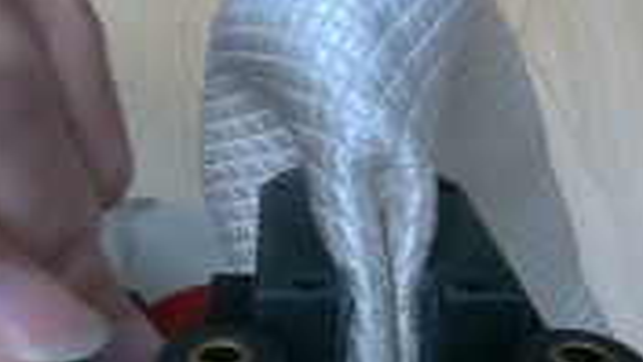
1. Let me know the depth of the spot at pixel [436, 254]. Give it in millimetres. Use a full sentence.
Measured from the camera, the spot at pixel [436, 254] is 83 millimetres away.
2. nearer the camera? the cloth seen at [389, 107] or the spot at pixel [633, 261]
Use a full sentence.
The cloth seen at [389, 107] and the spot at pixel [633, 261] differ in depth, and the closer of them is the cloth seen at [389, 107].
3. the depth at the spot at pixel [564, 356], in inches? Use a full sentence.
The spot at pixel [564, 356] sits 2.8 inches from the camera.
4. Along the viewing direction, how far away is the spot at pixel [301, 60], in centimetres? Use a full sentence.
The z-distance from the camera to the spot at pixel [301, 60] is 9.2 centimetres.
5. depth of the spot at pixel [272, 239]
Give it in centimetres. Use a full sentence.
From the viewpoint of this photo, the spot at pixel [272, 239] is 8.7 centimetres away.
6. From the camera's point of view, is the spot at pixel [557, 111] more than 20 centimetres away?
yep
